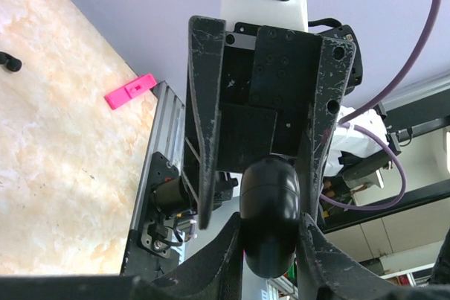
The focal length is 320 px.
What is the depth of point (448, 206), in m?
4.11
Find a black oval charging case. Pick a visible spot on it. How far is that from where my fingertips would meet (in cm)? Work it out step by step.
Where the fingertips would meet: at (271, 220), depth ~ 14.9 cm
Black oval charging case: at (270, 216), depth ~ 12.4 cm
Ahead = object depth - fingertip depth = 12.4 - 14.9 = -2.5 cm
Right of the fingertips ~ 0.0 cm
Down from the fingertips ~ -0.5 cm
Total distance = sqrt(ahead**2 + right**2 + down**2) = sqrt((-2.5)**2 + 0.0**2 + (-0.5)**2) = 2.5 cm
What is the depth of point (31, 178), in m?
0.37
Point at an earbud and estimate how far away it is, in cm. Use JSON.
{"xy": [7, 61], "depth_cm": 38.2}
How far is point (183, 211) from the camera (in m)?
0.56
